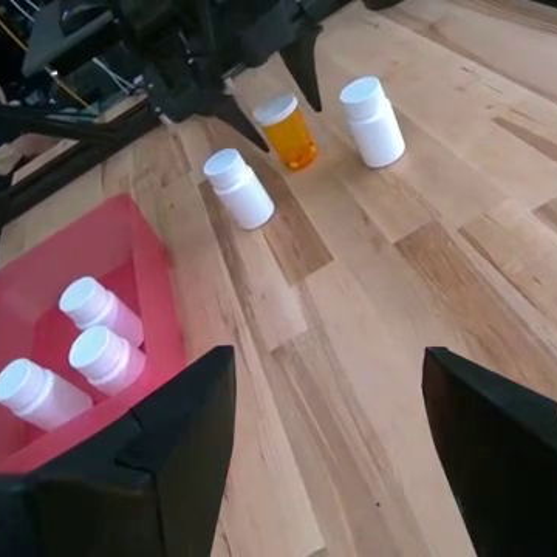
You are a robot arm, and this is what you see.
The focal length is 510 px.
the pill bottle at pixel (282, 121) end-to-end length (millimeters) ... 70
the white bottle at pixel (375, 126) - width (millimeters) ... 39
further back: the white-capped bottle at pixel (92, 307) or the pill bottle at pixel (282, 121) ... pill bottle
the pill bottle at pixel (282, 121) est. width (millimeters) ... 38
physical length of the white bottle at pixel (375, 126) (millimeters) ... 77
